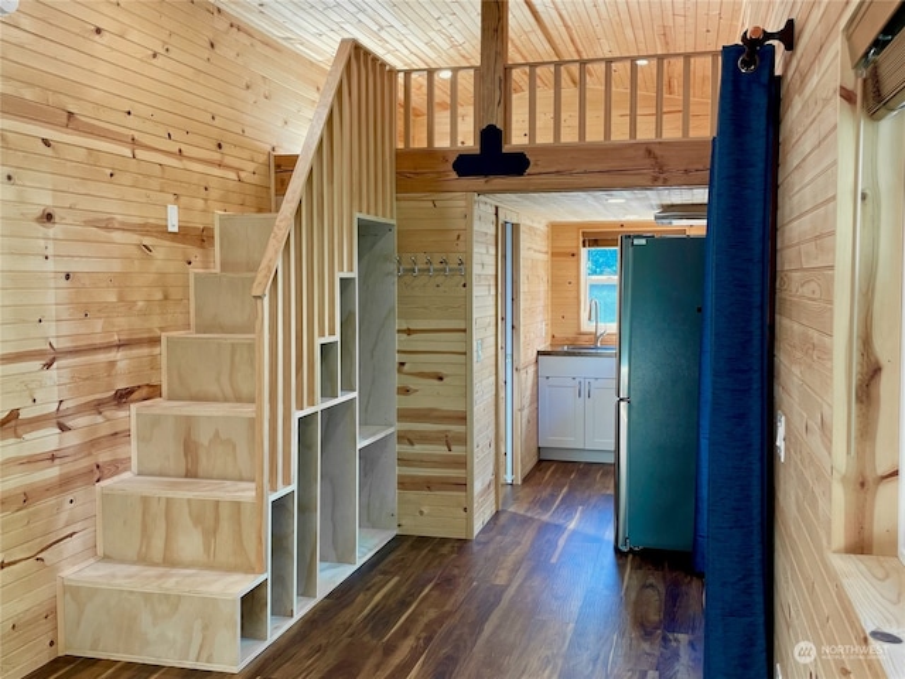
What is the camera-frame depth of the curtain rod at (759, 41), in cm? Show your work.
Opposite edges: (740, 42), (794, 42)
Actual size parallel to the image plane ≈ 14.8 cm
Size in the image = 794 - 740 = 54 px
Focal length ≈ 840 px
Depth = focal length * actual size / size in the image = 840 * 14.8 / 54 = 230.2 cm
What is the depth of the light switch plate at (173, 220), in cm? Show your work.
Opposite edges: (172, 204), (173, 232)
Actual size parallel to the image plane ≈ 14.0 cm
Size in the image = sqrt((173 - 172)^2 + (232 - 204)^2) = 28 px
Depth = focal length * actual size / size in the image = 840 * 14.0 / 28 = 420.0 cm
